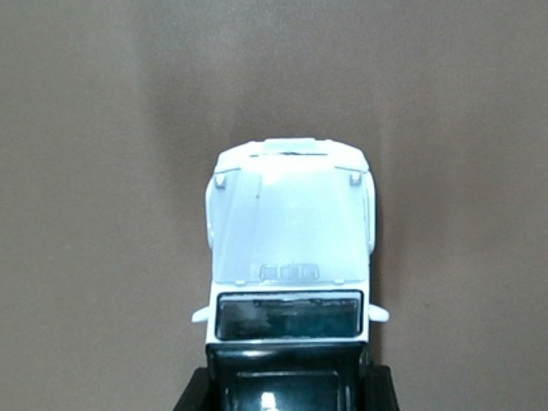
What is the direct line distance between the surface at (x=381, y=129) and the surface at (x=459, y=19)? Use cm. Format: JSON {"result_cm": 4.3}
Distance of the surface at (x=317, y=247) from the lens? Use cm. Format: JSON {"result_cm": 14.5}
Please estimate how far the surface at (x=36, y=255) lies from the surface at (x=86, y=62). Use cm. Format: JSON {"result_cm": 7.0}
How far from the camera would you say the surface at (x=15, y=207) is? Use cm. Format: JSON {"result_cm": 18.7}
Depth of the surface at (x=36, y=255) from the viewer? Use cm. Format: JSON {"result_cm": 19.0}
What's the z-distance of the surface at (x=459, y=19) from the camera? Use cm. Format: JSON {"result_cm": 15.8}
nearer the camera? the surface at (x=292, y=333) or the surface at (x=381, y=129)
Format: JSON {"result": "surface at (x=292, y=333)"}
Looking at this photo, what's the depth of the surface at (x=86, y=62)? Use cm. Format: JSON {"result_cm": 17.4}
